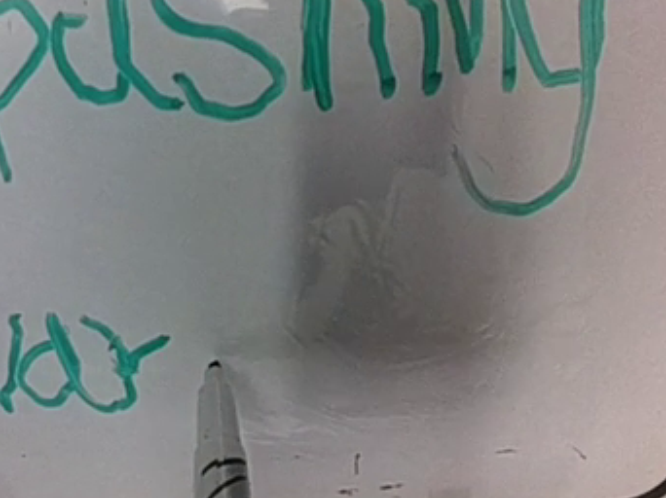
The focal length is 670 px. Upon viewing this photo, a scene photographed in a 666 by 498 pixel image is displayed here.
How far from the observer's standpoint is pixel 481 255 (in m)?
0.140

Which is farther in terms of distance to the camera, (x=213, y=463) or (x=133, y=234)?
(x=133, y=234)

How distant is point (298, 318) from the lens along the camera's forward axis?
0.487 feet

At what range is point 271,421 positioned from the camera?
165 mm

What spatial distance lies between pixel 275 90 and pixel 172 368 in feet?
0.241

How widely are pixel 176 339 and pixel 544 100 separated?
0.096m

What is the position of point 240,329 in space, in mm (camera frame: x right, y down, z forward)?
(-21, 18, 150)

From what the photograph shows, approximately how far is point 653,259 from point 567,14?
59 mm

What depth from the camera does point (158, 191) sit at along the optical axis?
0.436 ft

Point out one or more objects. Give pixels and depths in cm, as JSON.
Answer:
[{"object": "white-barrelled marker", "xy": [222, 462], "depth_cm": 11.1}]

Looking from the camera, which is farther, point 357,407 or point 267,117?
point 357,407

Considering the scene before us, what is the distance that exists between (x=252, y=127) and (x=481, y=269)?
0.057 m

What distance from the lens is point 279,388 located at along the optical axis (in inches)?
6.26

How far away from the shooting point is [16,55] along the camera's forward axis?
0.118m

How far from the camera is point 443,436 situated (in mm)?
167

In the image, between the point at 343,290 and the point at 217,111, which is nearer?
the point at 217,111

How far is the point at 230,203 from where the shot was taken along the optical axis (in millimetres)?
134

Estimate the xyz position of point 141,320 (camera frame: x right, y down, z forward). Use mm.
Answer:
(-44, 17, 149)
